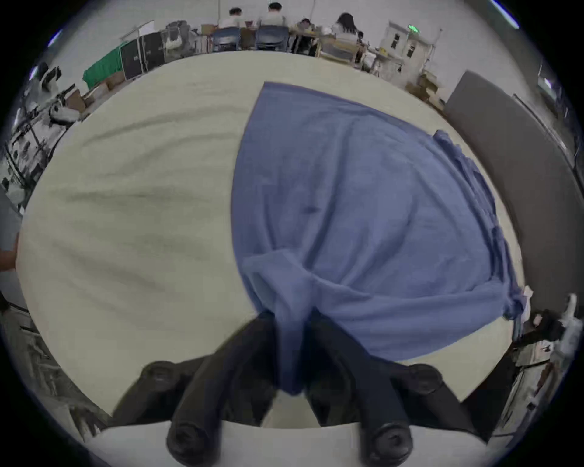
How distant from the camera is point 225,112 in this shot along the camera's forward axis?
0.674ft

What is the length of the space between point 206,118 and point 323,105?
213mm

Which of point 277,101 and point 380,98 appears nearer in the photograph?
point 277,101

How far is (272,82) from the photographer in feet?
0.961

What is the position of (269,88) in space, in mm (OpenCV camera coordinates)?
(-46, -299, 269)

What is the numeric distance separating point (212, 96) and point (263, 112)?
4.80 inches

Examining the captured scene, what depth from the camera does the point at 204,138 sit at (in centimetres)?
17.8

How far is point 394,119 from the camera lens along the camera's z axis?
310mm

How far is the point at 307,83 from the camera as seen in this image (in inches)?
12.50

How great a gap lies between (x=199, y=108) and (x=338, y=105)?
0.852 feet

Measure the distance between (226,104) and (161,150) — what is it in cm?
13.5

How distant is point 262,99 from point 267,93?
3.8 centimetres

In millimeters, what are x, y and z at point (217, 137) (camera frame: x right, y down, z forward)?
(-94, -123, 184)

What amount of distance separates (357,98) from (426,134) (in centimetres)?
22.0

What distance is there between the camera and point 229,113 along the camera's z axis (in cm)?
20.6

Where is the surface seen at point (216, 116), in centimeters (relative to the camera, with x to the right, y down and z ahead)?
(-11.1, -17.2, 19.8)

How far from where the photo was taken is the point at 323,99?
28.0cm

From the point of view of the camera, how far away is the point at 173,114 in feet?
0.643

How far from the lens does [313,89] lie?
0.994 feet
